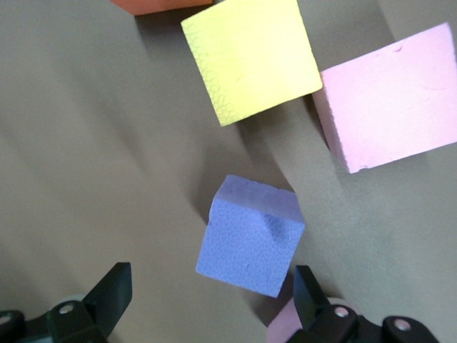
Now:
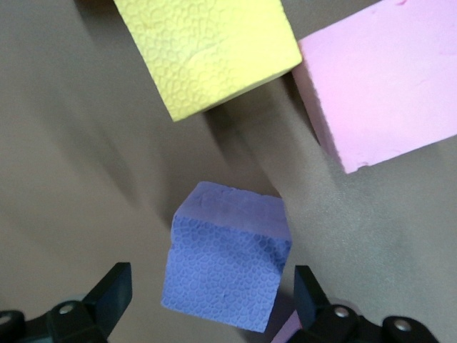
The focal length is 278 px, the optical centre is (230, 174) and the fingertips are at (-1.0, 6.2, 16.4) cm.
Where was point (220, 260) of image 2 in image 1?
[246, 236]
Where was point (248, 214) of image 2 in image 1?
[269, 202]
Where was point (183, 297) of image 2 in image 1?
[214, 265]
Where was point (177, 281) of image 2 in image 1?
[210, 252]
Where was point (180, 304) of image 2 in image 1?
[211, 270]
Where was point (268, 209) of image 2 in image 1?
[284, 200]
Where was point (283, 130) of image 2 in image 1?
[300, 136]
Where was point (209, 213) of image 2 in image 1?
[240, 199]
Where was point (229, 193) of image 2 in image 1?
[252, 185]
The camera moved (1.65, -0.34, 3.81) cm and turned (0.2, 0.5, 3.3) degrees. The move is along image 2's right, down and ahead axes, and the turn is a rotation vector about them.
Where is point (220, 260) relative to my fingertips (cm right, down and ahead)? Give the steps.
In image 1: (246, 236)
Lens distortion: small
Corrected for the turn = (246, 236) rotated by (-0.2, -0.5, -3.3) degrees = (247, 236)
Shift in x = 247 - 220 = 27 px
Pixels from centre = 247 - 230 = 17 px
Depth = (focal length * move right - pixels from centre * move ahead) / shift = (278 * 1.65 - 17 * 3.81) / 27 = (458.7 - 64.77) / 27 = 393.93 / 27 = 14.6 cm
Right of the camera = (x - centre x) * depth / focal length = (220 - 230) * 14.6 / 278 = -0.5 cm
Down from the camera = (y - centre y) * depth / focal length = (260 - 174) * 14.6 / 278 = 4.5 cm
From the fingertips = (right, down, depth) - fingertips = (-0.5, 4.5, 14.6) - (-1.0, 6.2, 16.4) = (0.5, -1.7, -1.8) cm
Between the fingers? no
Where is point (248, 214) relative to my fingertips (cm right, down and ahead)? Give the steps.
In image 1: (269, 202)
Lens distortion: small
Corrected for the turn = (269, 202) rotated by (-0.2, -0.5, -3.3) degrees = (268, 201)
Shift in x = 268 - 248 = 20 px
Pixels from centre = 268 - 230 = 38 px
Depth = (focal length * move right - pixels from centre * move ahead) / shift = (278 * 1.65 - 38 * 3.81) / 20 = (458.7 - 144.78) / 20 = 313.92 / 20 = 15.7 cm
Right of the camera = (x - centre x) * depth / focal length = (248 - 230) * 15.7 / 278 = 1.0 cm
Down from the camera = (y - centre y) * depth / focal length = (214 - 174) * 15.7 / 278 = 2.3 cm
From the fingertips = (right, down, depth) - fingertips = (1.0, 2.3, 15.7) - (-1.0, 6.2, 16.4) = (2.0, -3.9, -0.7) cm
Between the fingers? no
